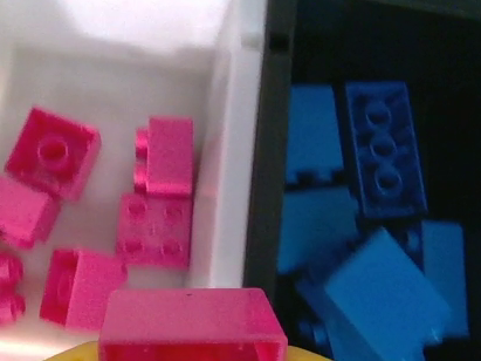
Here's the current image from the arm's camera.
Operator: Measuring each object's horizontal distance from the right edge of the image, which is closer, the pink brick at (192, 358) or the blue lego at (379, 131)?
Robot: the blue lego
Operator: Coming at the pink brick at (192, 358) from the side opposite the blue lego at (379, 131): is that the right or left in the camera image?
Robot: left
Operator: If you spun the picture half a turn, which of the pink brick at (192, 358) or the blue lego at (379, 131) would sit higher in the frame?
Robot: the pink brick
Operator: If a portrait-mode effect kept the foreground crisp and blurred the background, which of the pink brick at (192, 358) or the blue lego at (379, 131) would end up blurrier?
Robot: the blue lego
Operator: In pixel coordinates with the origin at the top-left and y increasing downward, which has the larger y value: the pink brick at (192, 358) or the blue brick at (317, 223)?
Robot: the pink brick
